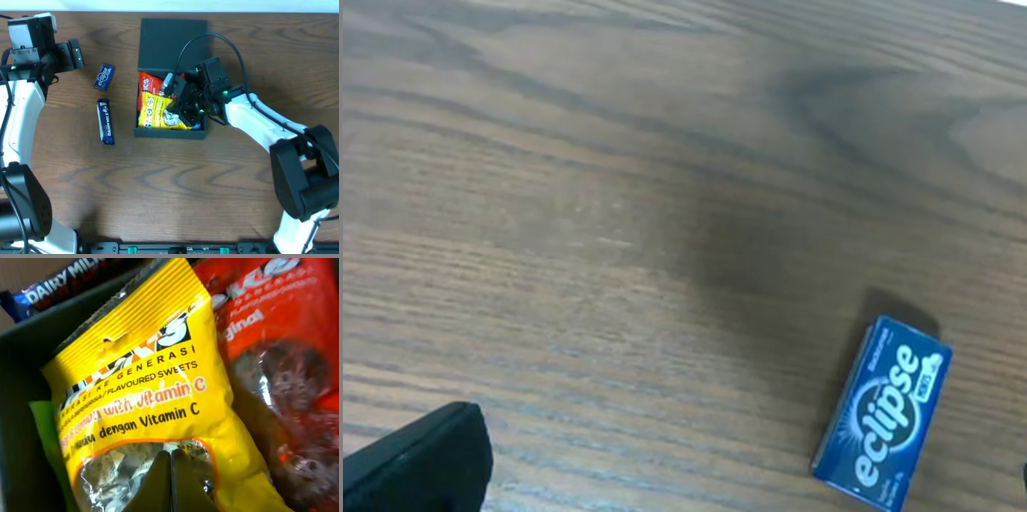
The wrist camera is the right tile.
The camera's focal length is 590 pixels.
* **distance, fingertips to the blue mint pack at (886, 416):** 17.6 cm
